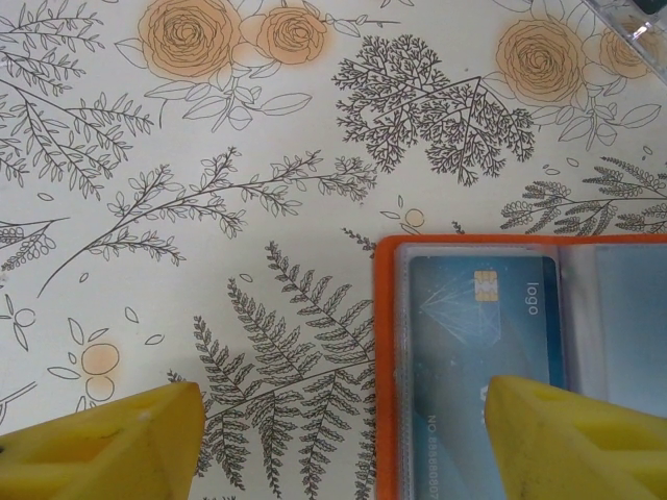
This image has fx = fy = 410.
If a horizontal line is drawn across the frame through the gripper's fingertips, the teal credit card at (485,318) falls above it.
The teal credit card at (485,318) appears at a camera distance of 144 mm.
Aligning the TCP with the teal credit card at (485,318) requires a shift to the right.
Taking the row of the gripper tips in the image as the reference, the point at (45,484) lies below it.
